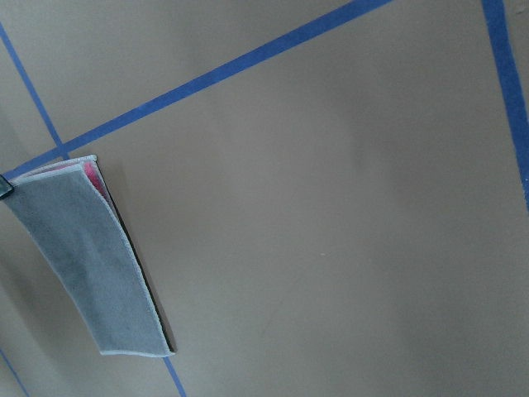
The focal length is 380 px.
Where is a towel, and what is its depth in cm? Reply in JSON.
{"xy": [61, 202], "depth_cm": 42.1}
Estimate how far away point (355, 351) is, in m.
0.339
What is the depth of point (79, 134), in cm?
38.2
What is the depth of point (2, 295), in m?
0.570
